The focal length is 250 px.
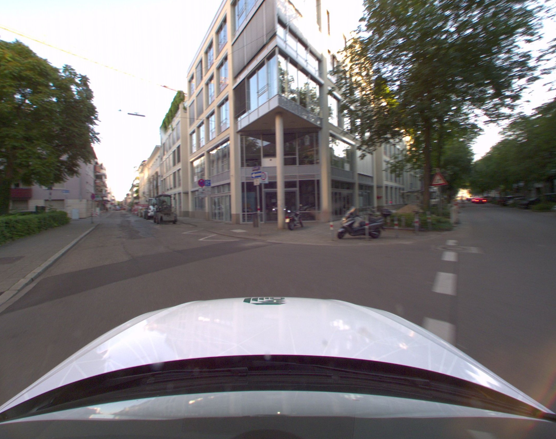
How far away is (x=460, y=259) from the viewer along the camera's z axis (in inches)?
273

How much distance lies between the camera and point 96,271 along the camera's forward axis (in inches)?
244

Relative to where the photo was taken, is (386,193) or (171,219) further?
(386,193)

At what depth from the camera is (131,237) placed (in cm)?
1275

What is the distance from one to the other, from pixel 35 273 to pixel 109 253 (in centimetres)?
253

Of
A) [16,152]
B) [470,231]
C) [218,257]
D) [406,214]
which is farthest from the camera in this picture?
[16,152]

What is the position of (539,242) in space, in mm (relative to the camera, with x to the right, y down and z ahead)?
(9089, 753, 9600)

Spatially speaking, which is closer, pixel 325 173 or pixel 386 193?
pixel 325 173

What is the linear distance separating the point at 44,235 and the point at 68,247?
642 cm

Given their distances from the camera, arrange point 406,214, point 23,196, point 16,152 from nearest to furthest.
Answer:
point 406,214
point 16,152
point 23,196

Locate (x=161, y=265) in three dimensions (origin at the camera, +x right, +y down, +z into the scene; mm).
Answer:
(-3082, 1179, 6518)

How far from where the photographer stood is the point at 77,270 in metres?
6.31

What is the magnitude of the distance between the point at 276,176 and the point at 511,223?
1477cm

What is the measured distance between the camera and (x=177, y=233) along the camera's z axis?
1420 centimetres

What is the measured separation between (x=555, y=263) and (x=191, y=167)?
28208mm

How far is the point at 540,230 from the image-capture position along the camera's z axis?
1301 centimetres

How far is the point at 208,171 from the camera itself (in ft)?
75.8

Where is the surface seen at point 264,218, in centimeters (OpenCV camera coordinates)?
(-102, -9, 1811)

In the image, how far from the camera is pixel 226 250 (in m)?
8.52

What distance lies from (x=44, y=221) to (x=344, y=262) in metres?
19.4

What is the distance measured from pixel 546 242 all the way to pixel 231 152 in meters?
16.2

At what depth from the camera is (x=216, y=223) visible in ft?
65.7

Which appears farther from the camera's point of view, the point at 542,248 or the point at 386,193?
the point at 386,193
